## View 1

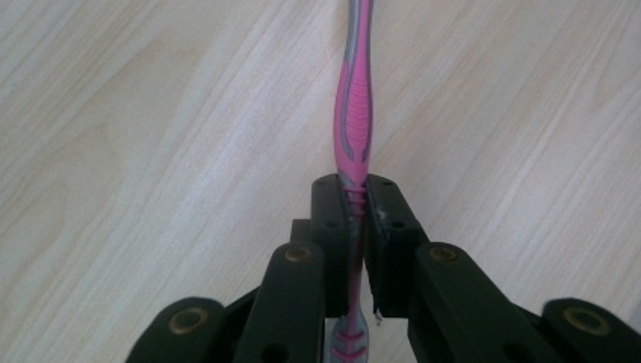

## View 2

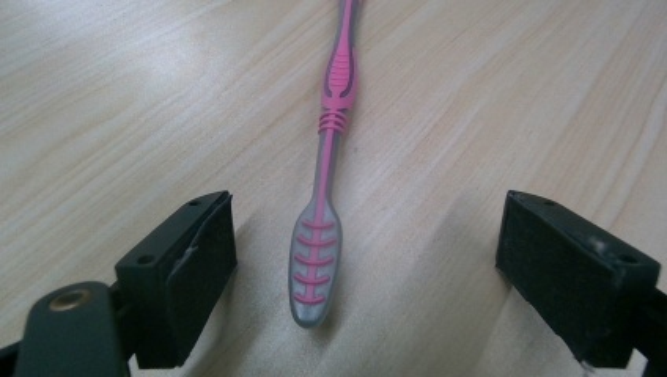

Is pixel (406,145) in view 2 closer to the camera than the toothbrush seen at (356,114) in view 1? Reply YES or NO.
NO
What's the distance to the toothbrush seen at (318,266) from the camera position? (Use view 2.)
8.8cm
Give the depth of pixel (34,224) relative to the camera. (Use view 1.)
14.4cm
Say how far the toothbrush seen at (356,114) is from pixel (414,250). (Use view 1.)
4.1cm
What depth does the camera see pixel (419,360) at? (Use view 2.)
9.3cm
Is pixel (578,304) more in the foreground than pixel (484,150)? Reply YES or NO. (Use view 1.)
YES
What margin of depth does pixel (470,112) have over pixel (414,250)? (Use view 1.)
8.1cm
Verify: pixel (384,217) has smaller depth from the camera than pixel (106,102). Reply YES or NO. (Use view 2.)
YES
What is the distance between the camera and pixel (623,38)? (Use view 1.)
16.6cm
